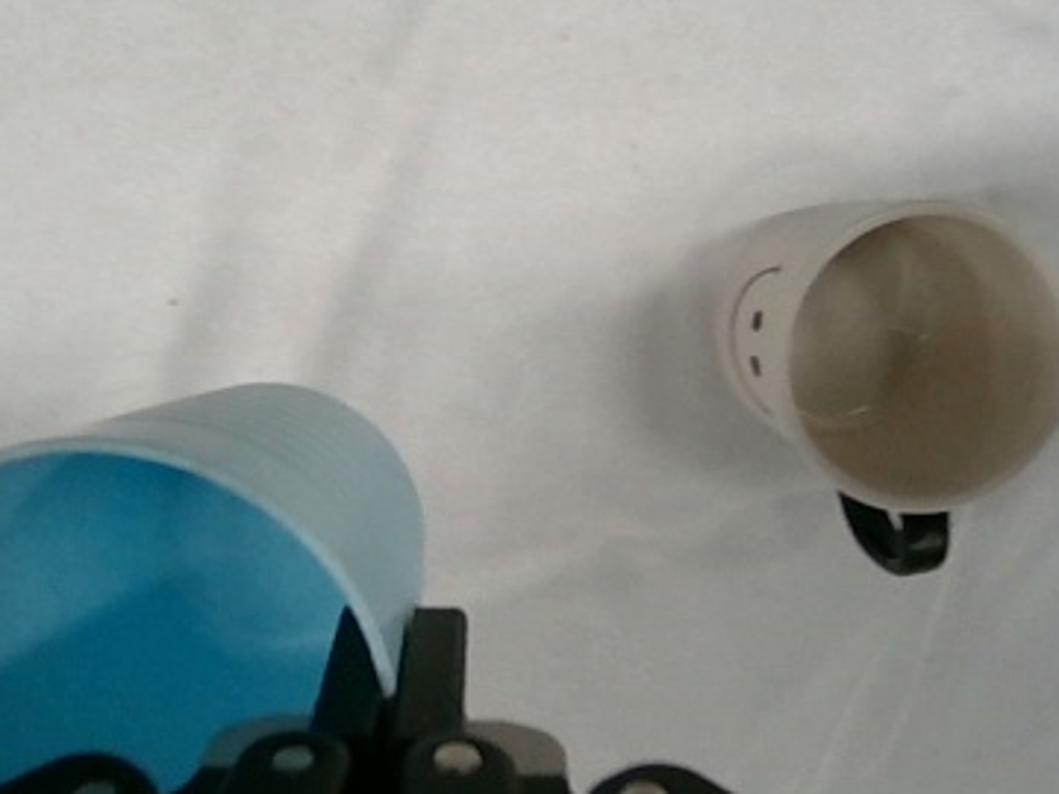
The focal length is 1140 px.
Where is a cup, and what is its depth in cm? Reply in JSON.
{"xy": [892, 333], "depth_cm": 42.5}
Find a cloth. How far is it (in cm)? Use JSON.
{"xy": [75, 13], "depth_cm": 40.1}
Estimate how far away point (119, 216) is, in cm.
40.8
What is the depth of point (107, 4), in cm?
40.1
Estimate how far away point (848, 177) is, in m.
0.421
